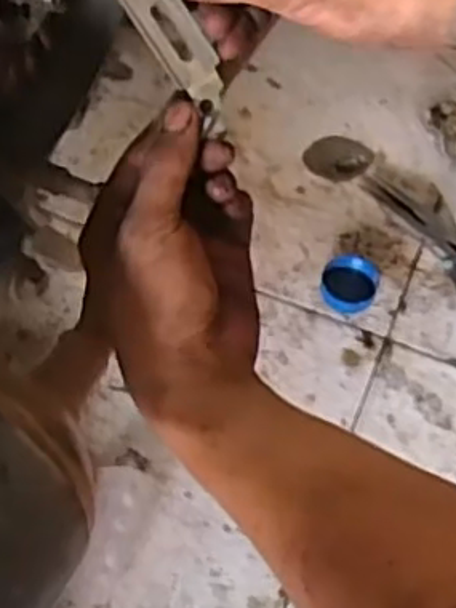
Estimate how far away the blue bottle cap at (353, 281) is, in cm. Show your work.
Opposite edges: (349, 253), (349, 316)
Physical size ≈ 4.5 cm
Size in pixels = 316 - 253 = 63 px
Focal length ≈ 940 px
Depth = focal length × physical size / size in pixels = 940 × 4.5 / 63 = 67.1 cm
